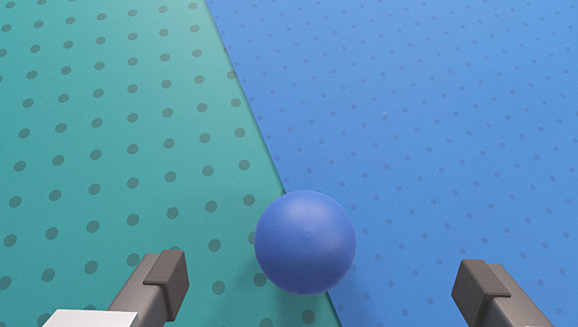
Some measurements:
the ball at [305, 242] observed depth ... 6 inches
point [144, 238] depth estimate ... 8 inches
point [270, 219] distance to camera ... 6 inches
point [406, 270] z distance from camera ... 8 inches
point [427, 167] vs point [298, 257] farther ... Point [427, 167]
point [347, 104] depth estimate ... 9 inches
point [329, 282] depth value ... 6 inches
